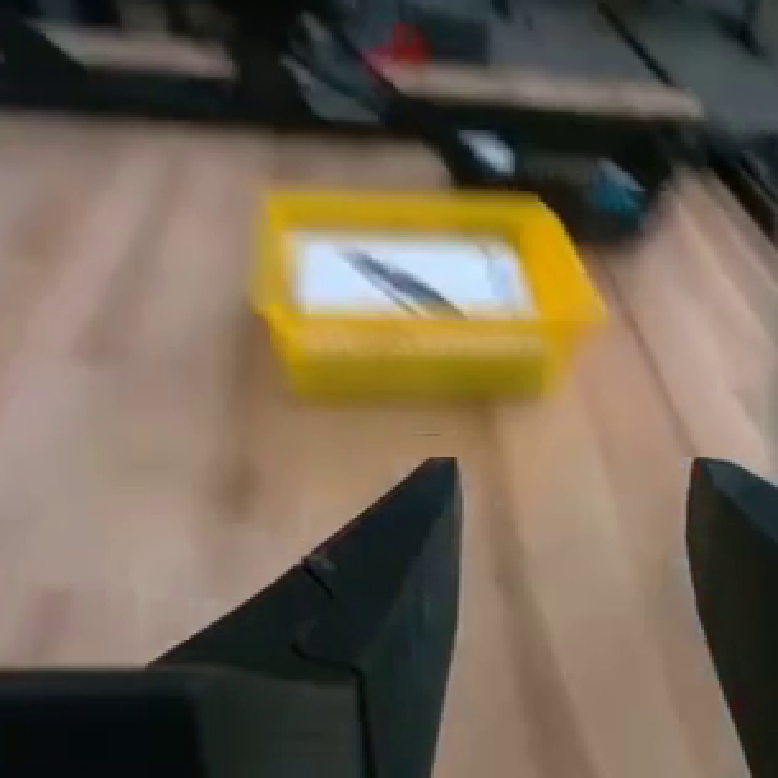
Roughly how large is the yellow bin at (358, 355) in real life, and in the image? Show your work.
Actual size ≈ 15.5 cm
Opposite edges: (253, 295), (598, 295)
Apparent size = 598 - 253 = 345 px
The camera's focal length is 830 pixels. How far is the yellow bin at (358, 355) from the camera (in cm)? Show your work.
Depth = focal length * actual size / apparent size = 830 * 15.5 / 345 = 37.3 cm
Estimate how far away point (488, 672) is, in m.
0.290
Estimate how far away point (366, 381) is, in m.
0.380
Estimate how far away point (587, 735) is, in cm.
27.5
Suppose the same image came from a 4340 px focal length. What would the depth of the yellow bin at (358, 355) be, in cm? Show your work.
Depth = focal length * actual size / apparent size = 4340 * 15.5 / 345 = 195.0 cm
